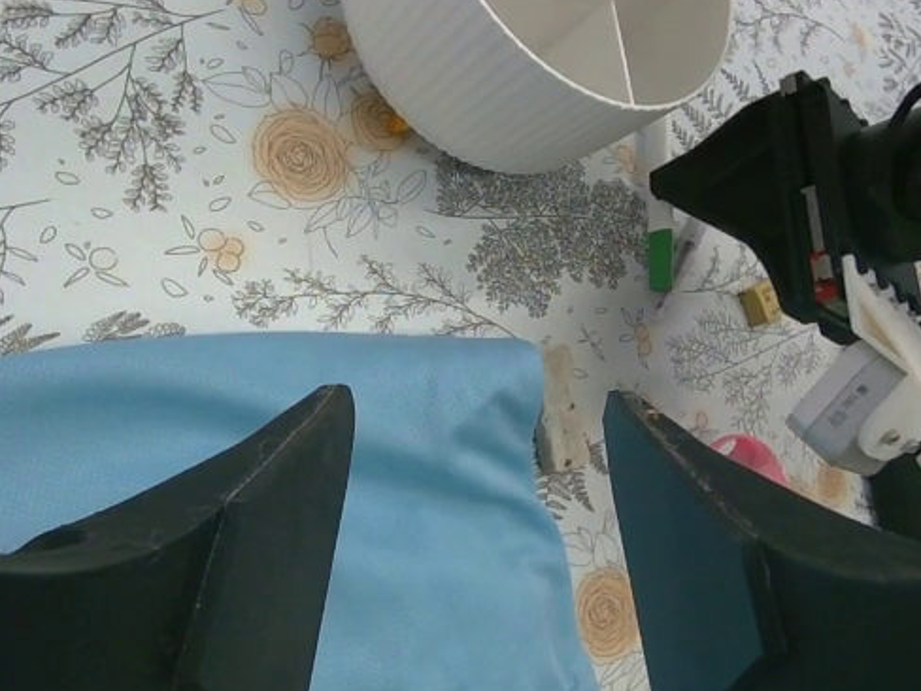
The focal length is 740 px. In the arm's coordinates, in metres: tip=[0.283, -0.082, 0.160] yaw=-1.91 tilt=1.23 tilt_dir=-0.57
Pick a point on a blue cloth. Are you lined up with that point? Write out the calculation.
Blue cloth: at (450, 648)
Spot straight below the gripper: (265, 456)
Offset right in the picture ≈ 0.066 m
Offset up in the picture ≈ -0.066 m
Picture right, in the arm's axes = (cos(yaw), sin(yaw)) = (cos(-1.91), sin(-1.91)) = (-0.333, -0.943)
Picture up, in the arm's axes = (-sin(yaw), cos(yaw)) = (0.943, -0.333)
Move = offset right × picture right + offset up × picture up = 0.066 × (-0.333, -0.943) + (-0.066) × (0.943, -0.333) = (-0.084, -0.040) m
Target = tip + move = (0.283, -0.082) + (-0.084, -0.040) = (0.199, -0.122) m
Length of the move = √((-0.084)² + (-0.040)²) = 0.093 m
Lined up (within 0.02 m)? 0.093 ≥ 0.02, so no
